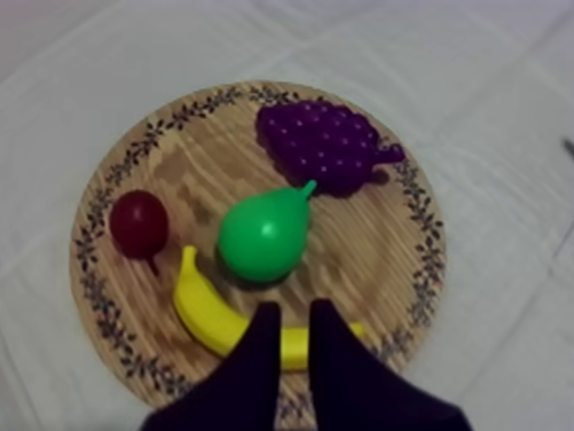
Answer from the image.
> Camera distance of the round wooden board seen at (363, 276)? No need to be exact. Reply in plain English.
In this image, the depth of the round wooden board seen at (363, 276) is roughly 37 centimetres.
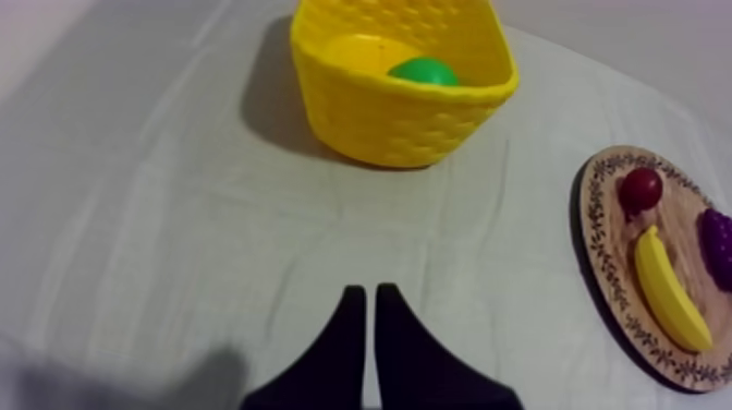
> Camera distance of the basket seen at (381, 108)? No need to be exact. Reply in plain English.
In this image, the depth of the basket seen at (381, 108) is roughly 31 centimetres.
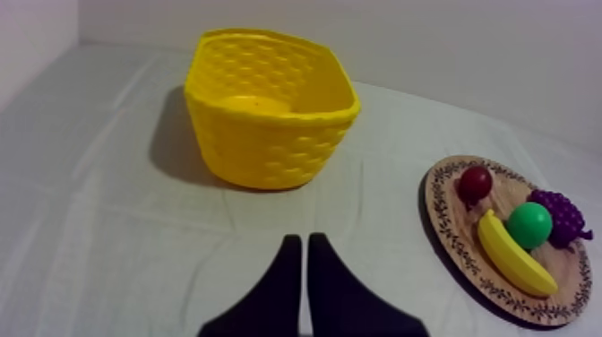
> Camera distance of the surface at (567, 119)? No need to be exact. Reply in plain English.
In this image, the depth of the surface at (567, 119) is roughly 74 centimetres.
